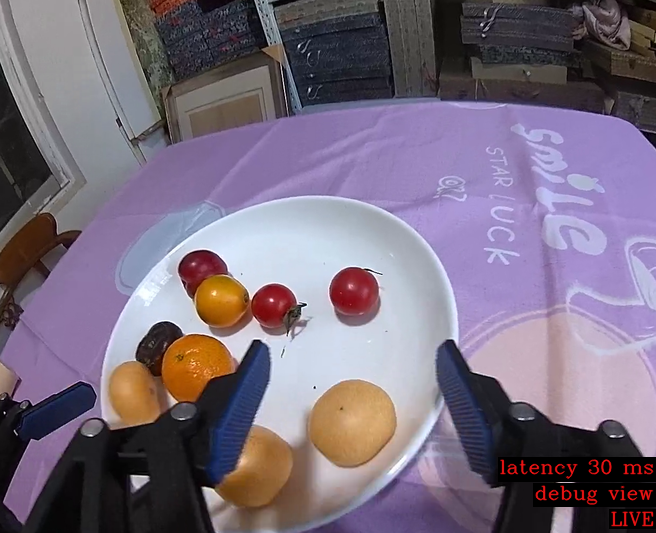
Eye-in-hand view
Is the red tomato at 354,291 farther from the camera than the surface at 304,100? No
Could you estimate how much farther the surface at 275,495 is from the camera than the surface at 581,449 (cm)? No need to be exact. The surface at 275,495 is farther from the camera than the surface at 581,449 by 7 cm.
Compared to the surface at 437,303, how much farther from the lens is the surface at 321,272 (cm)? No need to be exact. The surface at 321,272 sits deeper in the scene than the surface at 437,303, by 7 cm.
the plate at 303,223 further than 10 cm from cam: Yes
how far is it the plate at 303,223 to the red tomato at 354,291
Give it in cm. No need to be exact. A string stretched from the plate at 303,223 to the red tomato at 354,291 would measure 10 cm.
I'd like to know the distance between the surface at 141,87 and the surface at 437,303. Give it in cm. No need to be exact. The surface at 141,87 and the surface at 437,303 are 162 cm apart.
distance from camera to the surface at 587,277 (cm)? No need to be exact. The z-distance from the camera to the surface at 587,277 is 19 cm.
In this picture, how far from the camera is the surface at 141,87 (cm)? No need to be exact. The photo places the surface at 141,87 at a depth of 119 cm.
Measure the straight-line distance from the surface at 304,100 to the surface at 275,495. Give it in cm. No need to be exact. The vector from the surface at 304,100 to the surface at 275,495 has a length of 135 cm.
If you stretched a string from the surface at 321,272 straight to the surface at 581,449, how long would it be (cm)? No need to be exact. distance from the surface at 321,272 to the surface at 581,449 is roughly 22 cm
